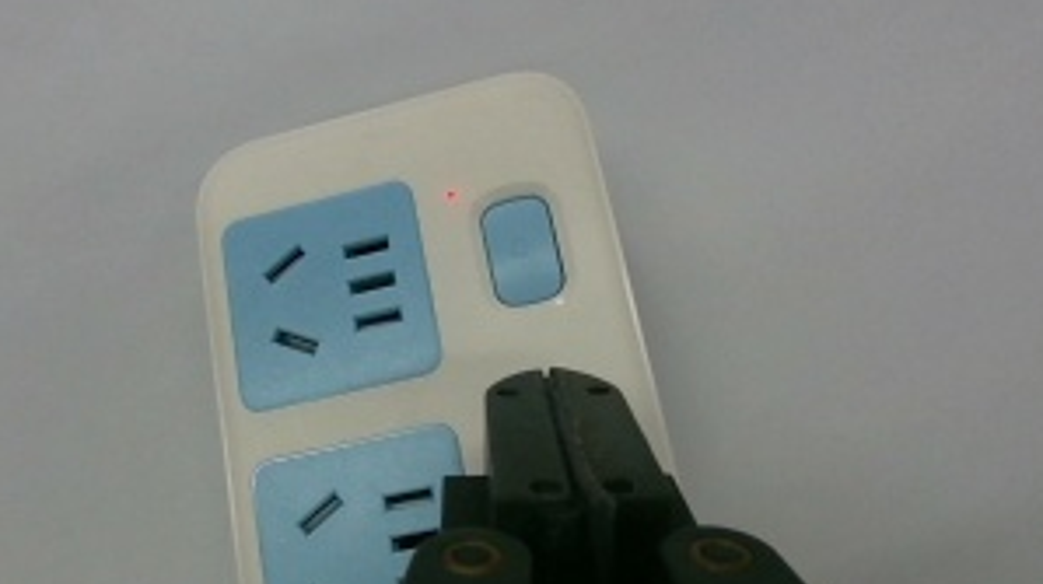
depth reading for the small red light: 13 cm
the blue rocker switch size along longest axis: 2 cm
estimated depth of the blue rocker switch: 12 cm
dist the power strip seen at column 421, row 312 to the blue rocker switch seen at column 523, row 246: 2 cm
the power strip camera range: 12 cm
